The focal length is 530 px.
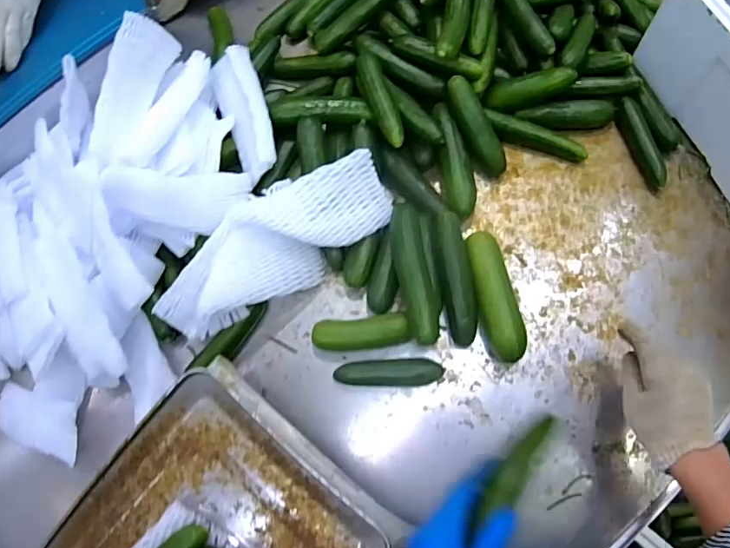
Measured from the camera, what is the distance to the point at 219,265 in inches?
20.83

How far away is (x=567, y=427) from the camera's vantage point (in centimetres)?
52.4

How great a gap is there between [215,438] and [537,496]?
33.2 cm

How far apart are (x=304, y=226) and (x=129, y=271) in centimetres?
18.2

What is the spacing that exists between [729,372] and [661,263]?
16.3cm

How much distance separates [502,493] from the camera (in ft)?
1.141

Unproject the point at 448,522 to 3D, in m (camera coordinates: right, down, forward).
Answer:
(0.052, 0.168, 0.328)

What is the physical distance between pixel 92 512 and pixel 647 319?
24.76 inches

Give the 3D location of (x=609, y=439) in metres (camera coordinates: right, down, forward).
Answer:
(0.259, 0.184, 0.513)

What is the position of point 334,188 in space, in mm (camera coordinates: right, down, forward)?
(-32, -88, 542)

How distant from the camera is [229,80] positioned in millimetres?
587

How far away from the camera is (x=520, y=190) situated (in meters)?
0.596

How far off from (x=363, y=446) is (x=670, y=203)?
47.0 cm

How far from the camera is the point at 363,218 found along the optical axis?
21.83 inches

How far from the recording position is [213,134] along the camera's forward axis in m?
0.580

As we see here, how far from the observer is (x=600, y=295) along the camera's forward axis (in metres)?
0.558

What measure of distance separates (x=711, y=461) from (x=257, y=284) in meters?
0.464

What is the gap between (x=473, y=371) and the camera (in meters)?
0.550
